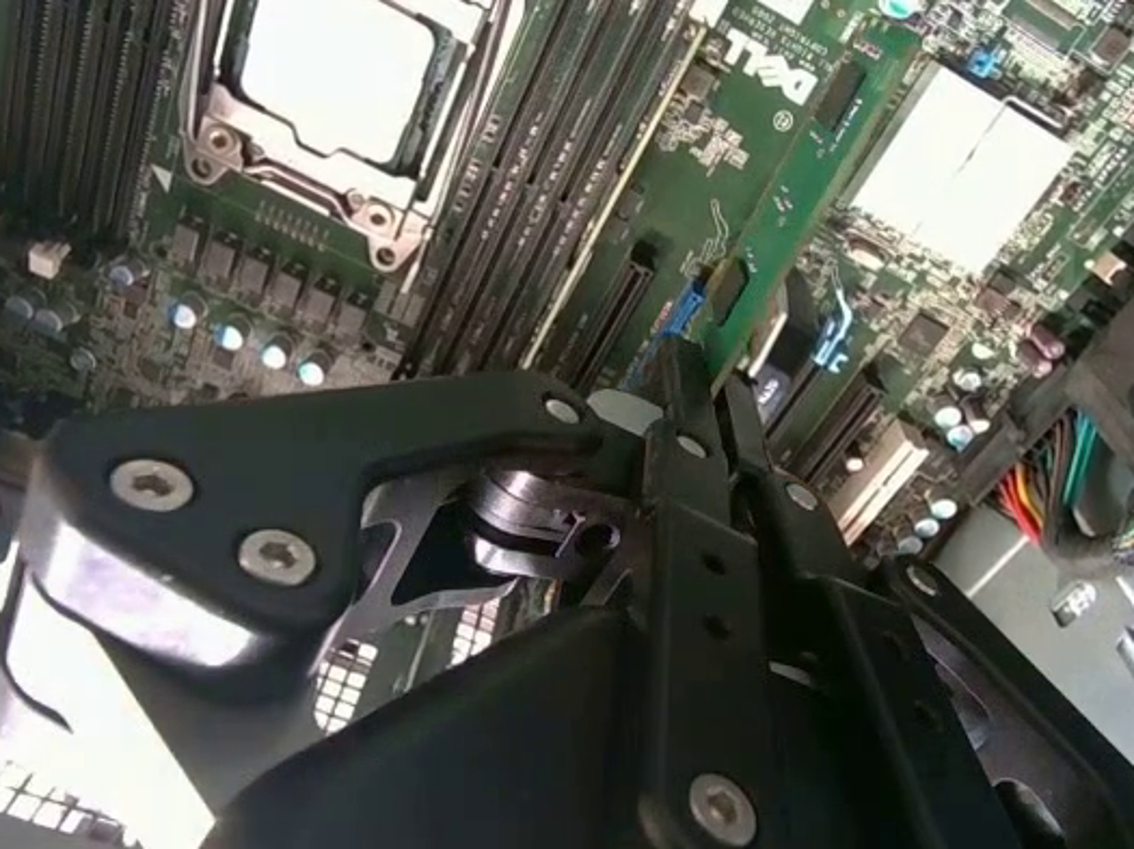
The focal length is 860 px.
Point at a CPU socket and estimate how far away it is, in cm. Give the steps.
Pixel: (357, 39)
Edges: (190, 60), (487, 102)
Span in pixels = sqrt((487 - 190)**2 + (102 - 60)**2) = 300 px
Real span ~ 7.9 cm
Distance = focal length * real span / span in pixels = 860 * 7.9 / 300 = 22.6 cm
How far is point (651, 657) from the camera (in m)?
0.078
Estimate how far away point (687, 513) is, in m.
0.103
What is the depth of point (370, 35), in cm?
21.7
